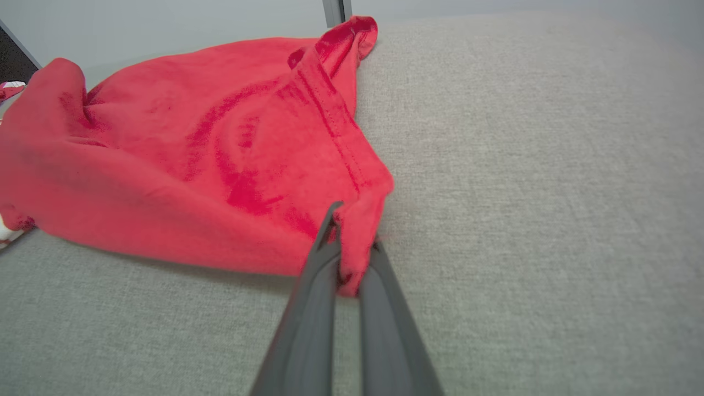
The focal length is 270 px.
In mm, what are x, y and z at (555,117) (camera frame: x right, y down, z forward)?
(135, -51, 172)

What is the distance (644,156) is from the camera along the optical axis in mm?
142

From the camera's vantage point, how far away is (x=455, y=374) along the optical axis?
0.317 feet

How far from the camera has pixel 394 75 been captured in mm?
232

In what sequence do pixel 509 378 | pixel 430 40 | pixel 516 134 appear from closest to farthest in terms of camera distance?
pixel 509 378
pixel 516 134
pixel 430 40

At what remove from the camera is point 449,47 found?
0.259 meters

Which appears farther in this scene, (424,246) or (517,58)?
(517,58)

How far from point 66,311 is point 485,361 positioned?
202 mm

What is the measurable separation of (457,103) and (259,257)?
0.168m

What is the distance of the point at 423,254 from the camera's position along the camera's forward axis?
0.413 feet

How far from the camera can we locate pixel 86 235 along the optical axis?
15.3 centimetres

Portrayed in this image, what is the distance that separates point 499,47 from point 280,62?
0.206m

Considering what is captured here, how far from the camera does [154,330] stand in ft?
0.397

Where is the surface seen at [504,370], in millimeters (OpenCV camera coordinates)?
(56, 64, 95)

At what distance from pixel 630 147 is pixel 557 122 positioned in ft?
0.130

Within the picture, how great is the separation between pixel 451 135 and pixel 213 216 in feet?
0.483

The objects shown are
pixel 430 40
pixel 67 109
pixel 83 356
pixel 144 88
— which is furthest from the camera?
pixel 430 40

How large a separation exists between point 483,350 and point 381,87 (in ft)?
0.629

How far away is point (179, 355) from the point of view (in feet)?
0.368

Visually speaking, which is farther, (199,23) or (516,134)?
(199,23)

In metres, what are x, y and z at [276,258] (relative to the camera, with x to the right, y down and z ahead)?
(-0.033, 0.028, 0.121)

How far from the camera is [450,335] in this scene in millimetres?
105
